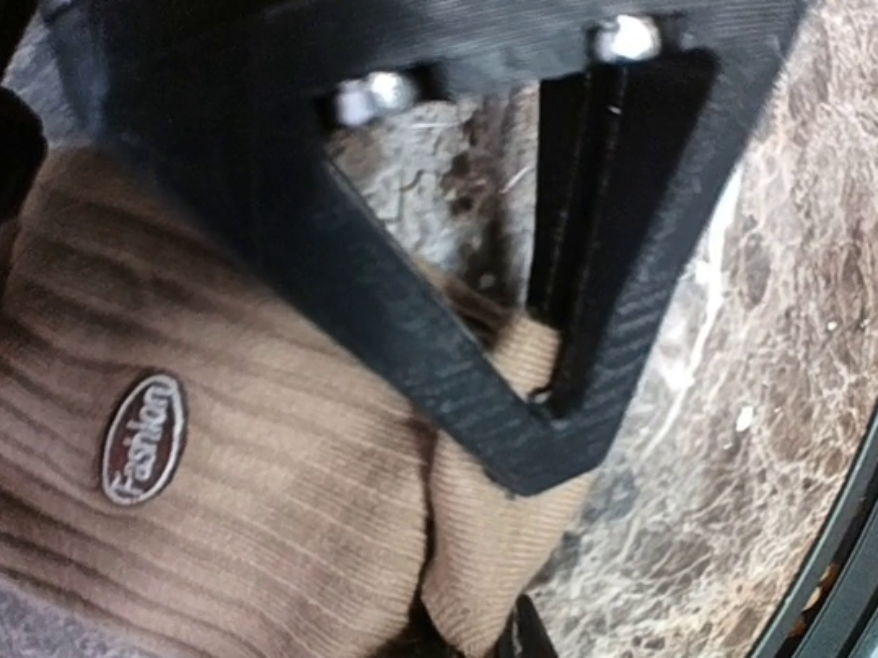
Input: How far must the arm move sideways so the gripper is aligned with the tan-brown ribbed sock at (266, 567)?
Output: Left by 37 mm.
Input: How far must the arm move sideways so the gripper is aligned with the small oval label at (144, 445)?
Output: Left by 59 mm.
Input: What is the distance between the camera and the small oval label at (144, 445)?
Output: About 84 mm.
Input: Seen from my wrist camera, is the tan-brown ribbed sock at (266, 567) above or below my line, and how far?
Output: Up by 15 mm.
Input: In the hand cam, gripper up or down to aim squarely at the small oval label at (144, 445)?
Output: Up.
